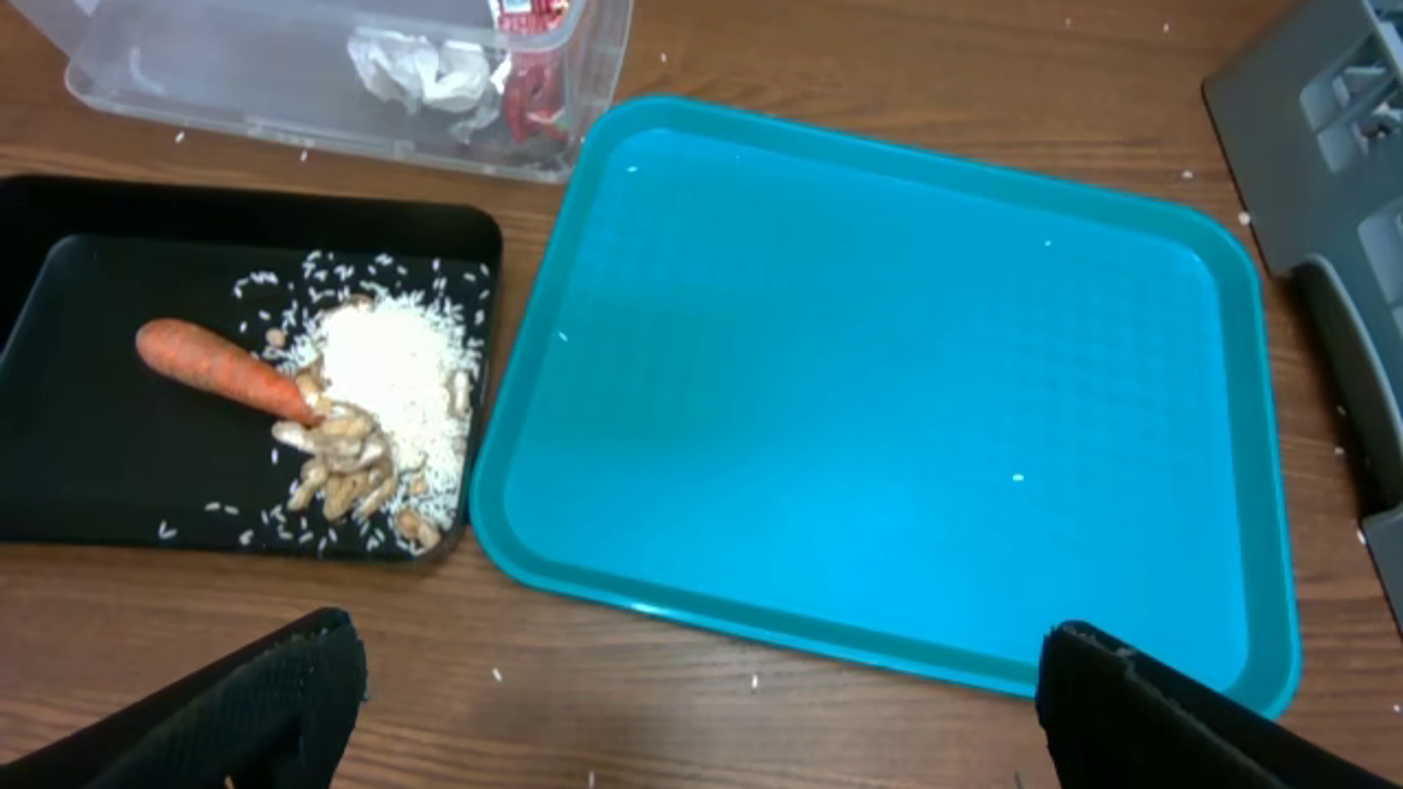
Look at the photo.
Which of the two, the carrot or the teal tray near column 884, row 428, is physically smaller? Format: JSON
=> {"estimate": "carrot"}
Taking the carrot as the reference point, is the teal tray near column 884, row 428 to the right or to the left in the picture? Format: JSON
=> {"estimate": "right"}
